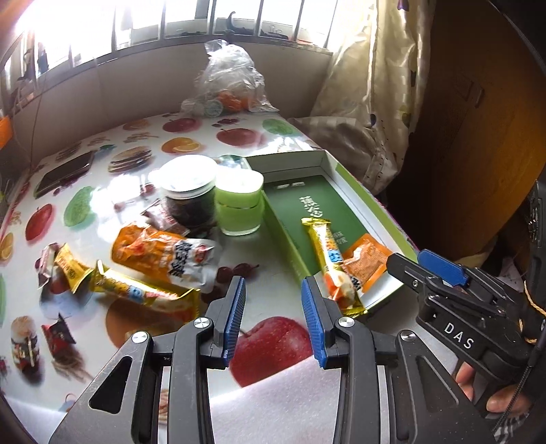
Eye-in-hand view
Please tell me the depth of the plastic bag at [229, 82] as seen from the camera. 39.5 cm.
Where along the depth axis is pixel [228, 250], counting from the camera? 23.2 cm.
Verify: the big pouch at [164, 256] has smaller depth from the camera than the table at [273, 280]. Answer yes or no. Yes.
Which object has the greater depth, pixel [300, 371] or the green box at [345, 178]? The green box at [345, 178].
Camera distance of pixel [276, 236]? 23.8 cm.
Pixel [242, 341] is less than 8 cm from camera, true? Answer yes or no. No.
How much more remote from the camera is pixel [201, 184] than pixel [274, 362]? 4.3 cm.
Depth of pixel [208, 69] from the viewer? 36.5 cm.
